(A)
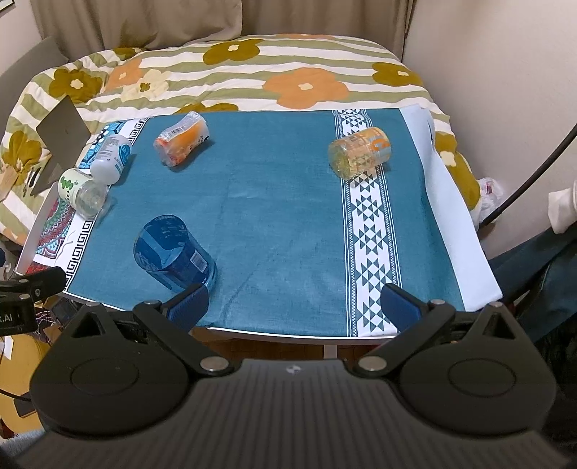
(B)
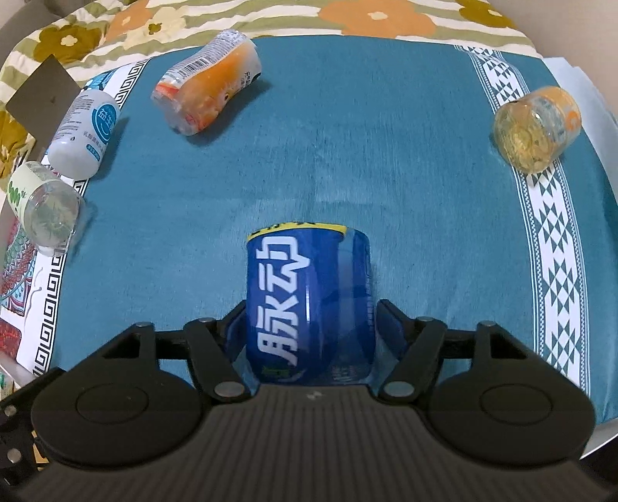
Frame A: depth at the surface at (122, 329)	7.4 centimeters.
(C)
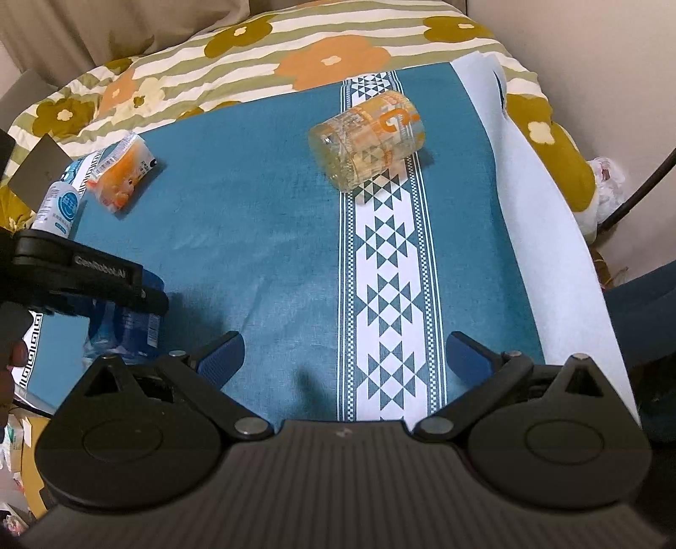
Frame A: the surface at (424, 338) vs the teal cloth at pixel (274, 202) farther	The teal cloth at pixel (274, 202).
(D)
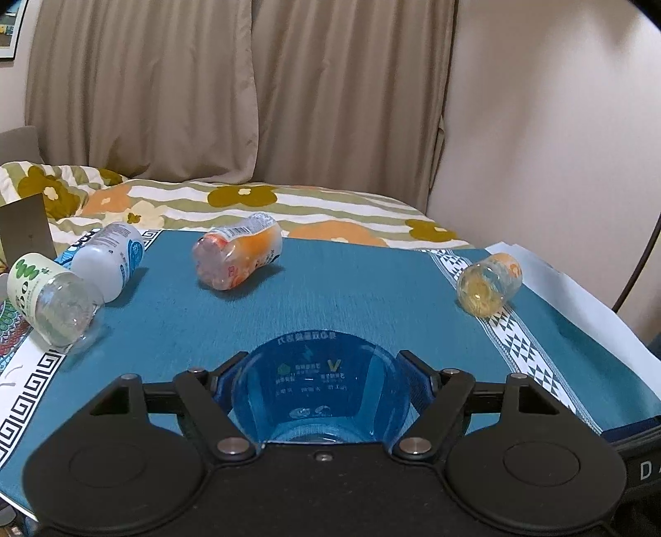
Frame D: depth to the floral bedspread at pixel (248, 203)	102.1 centimeters.
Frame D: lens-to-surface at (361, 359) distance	12.8 centimeters.
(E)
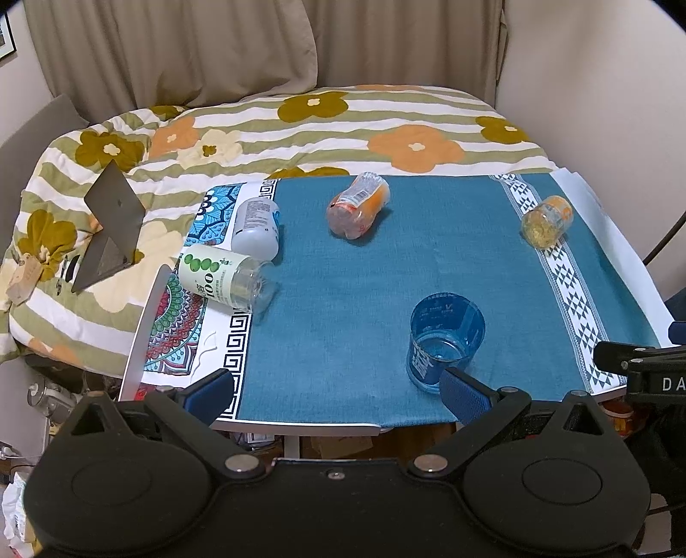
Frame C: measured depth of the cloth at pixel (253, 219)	26.2 centimeters.
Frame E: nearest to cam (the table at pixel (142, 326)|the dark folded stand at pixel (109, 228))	The table.
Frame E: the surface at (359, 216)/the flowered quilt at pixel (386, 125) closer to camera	The surface at (359, 216).
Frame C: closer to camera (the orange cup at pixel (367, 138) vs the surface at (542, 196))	The surface at (542, 196).
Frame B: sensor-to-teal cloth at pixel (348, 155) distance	20.2 centimeters.
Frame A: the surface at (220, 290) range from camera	29.9 centimeters.
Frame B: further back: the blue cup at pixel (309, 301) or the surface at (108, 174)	The surface at (108, 174).
